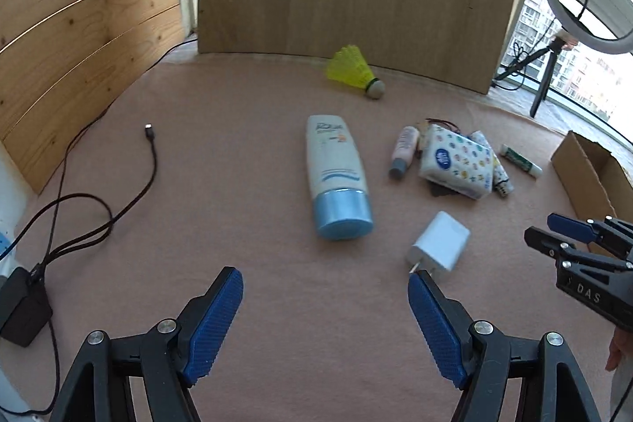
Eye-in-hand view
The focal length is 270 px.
(1) Looking at the picture, what's the actual width of the blue cap @ (342, 212) (millimeters)? A rough figure will do.
Solution: Roughly 42 millimetres.
(2) Let me know the depth of the white plug charger @ (435, 252). Give it in millimeters. A rough figure will do.
Solution: I'd say 187 millimetres.
(3) Please report the distance between the lens and the blue cap @ (342, 212). Give it in millimeters. A rough figure will do.
Solution: That's 196 millimetres.
